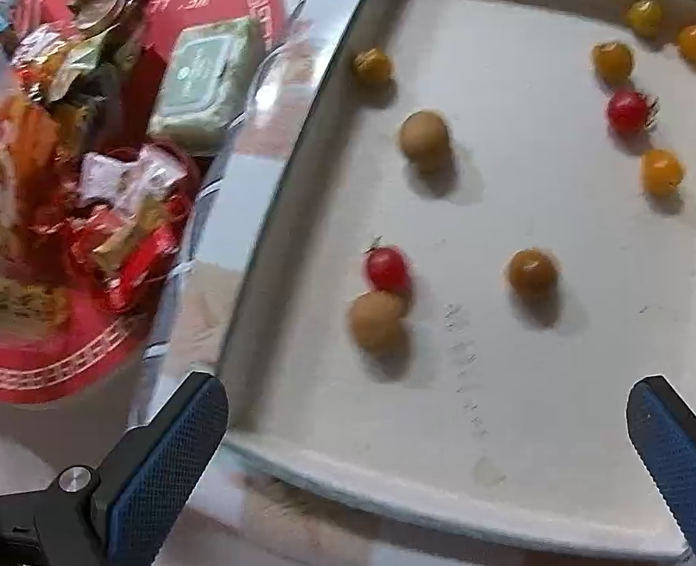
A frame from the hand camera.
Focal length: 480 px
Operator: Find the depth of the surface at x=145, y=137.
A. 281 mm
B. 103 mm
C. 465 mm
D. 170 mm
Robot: C. 465 mm
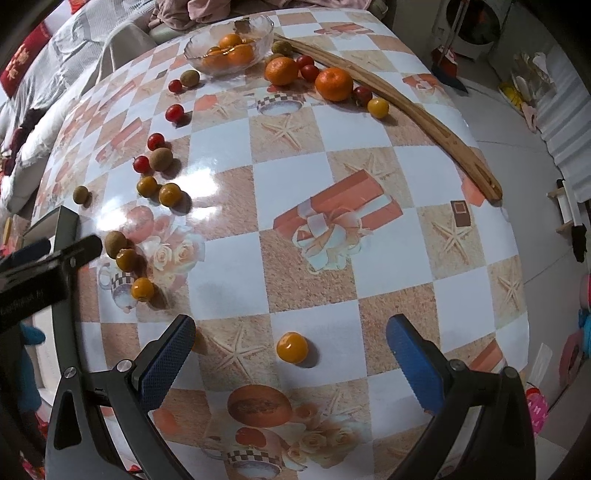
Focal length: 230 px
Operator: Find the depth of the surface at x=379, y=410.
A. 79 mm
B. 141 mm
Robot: B. 141 mm
